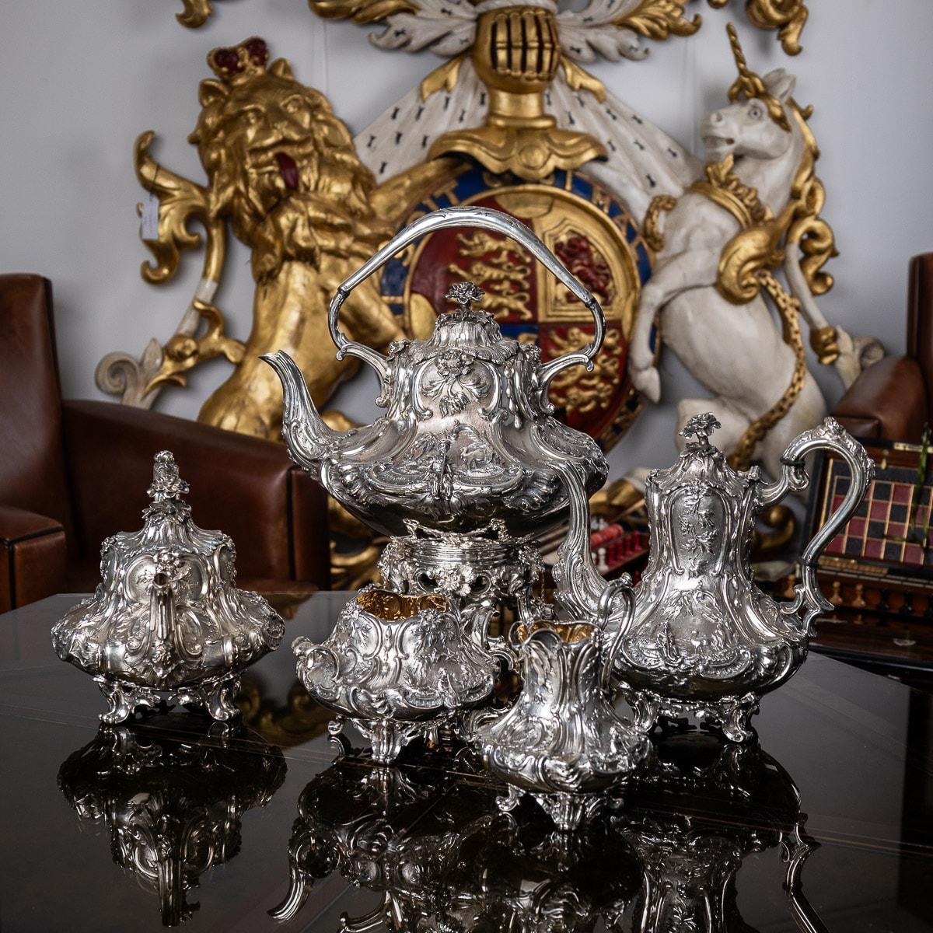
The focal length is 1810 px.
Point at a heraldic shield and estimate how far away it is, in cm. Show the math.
Location: (529, 284)
Edge pixels: (431, 194), (638, 398)
Apparent span = √((638 - 431)² + (398 - 194)²) = 291 px
Actual span ≈ 51.3 cm
Distance from the camera = focal length · actual span / apparent span = 1810 · 51.3 / 291 = 319.1 cm
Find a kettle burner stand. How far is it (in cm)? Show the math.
Location: (463, 565)
Edge pixels: (381, 560), (543, 571)
Apparent span = √((543 - 381)² + (571 - 560)²) = 162 px
Actual span ≈ 14.8 cm
Distance from the camera = focal length · actual span / apparent span = 1810 · 14.8 / 162 = 165.4 cm
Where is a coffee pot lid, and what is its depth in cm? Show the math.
Location: (704, 461)
Edge pixels: (680, 452), (757, 480)
Apparent span = √((757 - 680)² + (480 - 452)²) = 82 px
Actual span ≈ 6.8 cm
Distance from the camera = focal length · actual span / apparent span = 1810 · 6.8 / 82 = 150.1 cm
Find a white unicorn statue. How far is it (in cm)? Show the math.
Location: (737, 271)
Edge pixels: (733, 29), (745, 466)
Apparent span = √((745 - 733)² + (466 - 29)²) = 437 px
Actual span ≈ 76.2 cm
Distance from the camera = focal length · actual span / apparent span = 1810 · 76.2 / 437 = 315.6 cm
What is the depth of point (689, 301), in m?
3.133
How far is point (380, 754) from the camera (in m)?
1.449
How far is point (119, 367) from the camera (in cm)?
329.8
